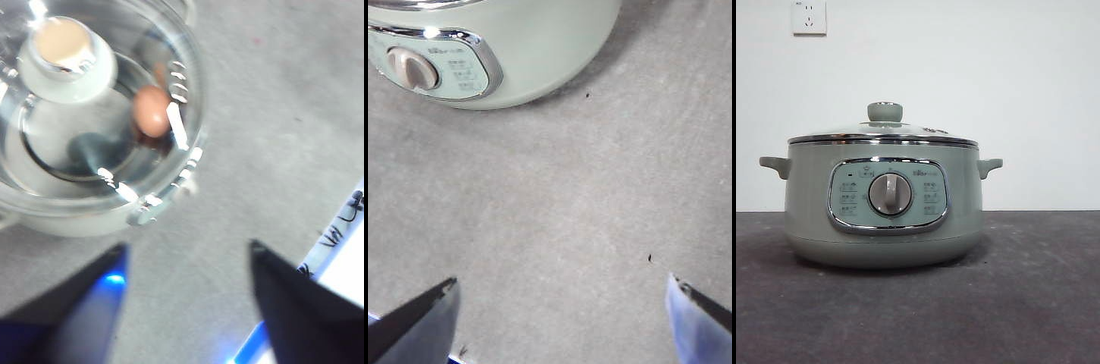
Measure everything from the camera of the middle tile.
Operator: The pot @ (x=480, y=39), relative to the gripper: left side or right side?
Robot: left
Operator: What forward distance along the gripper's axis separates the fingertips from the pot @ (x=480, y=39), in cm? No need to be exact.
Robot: 21
